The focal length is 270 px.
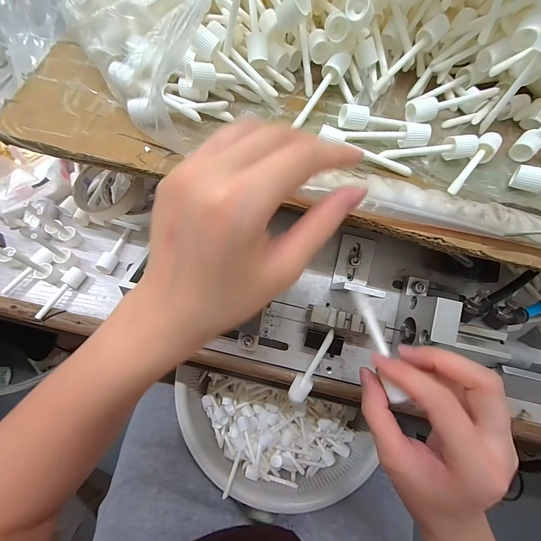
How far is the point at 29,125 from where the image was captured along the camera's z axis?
0.241 metres

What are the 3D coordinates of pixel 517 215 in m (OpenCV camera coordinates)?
(0.183, -0.041, 0.203)

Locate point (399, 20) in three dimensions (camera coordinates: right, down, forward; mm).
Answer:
(118, -227, 250)

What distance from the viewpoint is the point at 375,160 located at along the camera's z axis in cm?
23.0

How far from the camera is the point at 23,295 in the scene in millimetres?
319

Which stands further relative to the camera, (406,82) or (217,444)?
(217,444)

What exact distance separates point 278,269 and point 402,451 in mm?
150

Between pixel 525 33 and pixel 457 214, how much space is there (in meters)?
0.159

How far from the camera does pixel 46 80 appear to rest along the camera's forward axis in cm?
25.9

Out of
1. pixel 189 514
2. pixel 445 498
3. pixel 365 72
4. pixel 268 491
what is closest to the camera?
pixel 445 498

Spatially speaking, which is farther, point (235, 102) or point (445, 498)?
point (235, 102)

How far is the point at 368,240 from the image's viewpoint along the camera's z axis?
28.7cm

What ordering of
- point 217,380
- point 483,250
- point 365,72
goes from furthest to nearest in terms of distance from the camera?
point 217,380 → point 365,72 → point 483,250

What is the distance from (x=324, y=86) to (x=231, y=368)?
0.287m

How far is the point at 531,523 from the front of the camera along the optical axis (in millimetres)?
970

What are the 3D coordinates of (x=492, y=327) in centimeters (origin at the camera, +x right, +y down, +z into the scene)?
(18.5, 4.7, 22.9)

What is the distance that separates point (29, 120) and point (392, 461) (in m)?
0.395

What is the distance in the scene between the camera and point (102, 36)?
0.219 metres

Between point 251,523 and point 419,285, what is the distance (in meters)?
0.389

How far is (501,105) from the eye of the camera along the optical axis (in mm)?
237

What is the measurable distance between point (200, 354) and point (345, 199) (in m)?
0.225

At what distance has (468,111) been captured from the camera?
0.259 meters
